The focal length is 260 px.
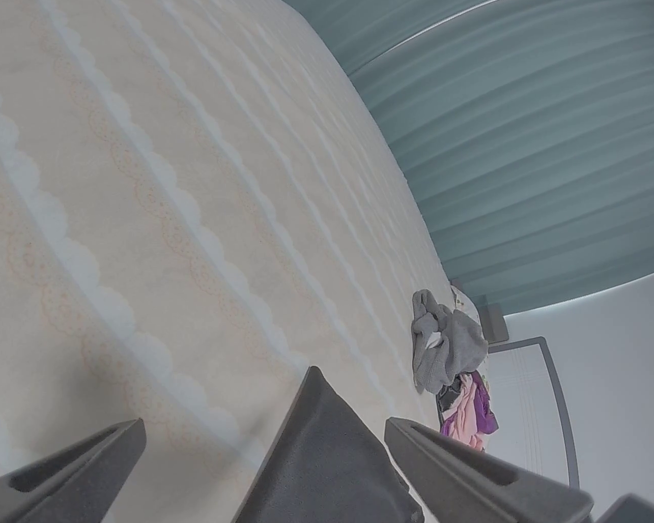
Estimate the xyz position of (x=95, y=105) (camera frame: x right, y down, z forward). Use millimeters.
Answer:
(-136, -106, 115)

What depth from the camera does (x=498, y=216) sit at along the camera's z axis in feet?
4.710

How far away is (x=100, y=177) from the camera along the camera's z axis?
10.8 centimetres

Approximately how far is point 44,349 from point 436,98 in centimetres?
166.8

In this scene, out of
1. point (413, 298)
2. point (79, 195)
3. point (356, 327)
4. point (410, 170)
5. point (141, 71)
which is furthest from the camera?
point (410, 170)

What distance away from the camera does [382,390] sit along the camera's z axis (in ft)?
1.013

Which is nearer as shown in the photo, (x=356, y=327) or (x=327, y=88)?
(x=356, y=327)

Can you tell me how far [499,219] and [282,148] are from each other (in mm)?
1556

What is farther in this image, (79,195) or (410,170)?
(410,170)

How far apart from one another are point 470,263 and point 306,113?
1550mm

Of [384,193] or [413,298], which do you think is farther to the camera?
[384,193]

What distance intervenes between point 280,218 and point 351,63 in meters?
1.516

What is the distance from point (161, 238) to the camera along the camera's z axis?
5.20 inches

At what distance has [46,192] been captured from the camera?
81mm

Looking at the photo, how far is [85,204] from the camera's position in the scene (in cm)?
9.8

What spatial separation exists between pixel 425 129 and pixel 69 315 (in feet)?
5.341

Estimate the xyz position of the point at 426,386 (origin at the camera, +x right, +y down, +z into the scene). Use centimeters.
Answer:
(17.8, 20.5, 41.9)

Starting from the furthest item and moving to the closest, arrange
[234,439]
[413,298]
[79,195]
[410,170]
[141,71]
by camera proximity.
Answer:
1. [410,170]
2. [413,298]
3. [141,71]
4. [234,439]
5. [79,195]

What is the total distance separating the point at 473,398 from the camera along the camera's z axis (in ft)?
1.854

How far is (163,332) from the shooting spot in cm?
11.4

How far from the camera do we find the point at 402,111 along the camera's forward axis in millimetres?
1368

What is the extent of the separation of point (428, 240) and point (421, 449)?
3.731 ft

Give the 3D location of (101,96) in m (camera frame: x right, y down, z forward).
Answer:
(-0.138, -0.116, 0.119)
